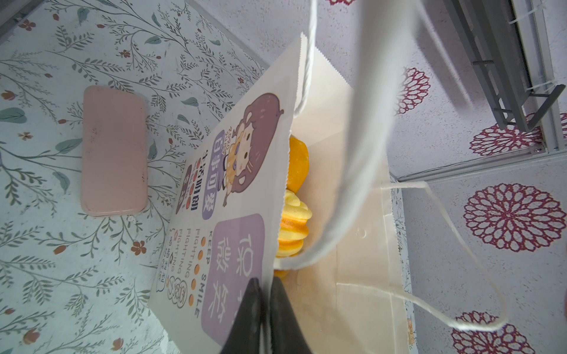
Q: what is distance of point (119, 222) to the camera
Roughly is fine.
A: 27 cm
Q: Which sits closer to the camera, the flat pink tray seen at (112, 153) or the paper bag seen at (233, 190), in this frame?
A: the paper bag
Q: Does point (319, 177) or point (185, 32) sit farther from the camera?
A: point (185, 32)
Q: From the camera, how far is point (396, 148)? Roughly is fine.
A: 76 cm
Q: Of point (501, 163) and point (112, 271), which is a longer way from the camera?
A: point (501, 163)
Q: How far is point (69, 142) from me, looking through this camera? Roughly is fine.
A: 26 cm
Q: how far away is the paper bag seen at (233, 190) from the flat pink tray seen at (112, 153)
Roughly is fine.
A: 21 cm
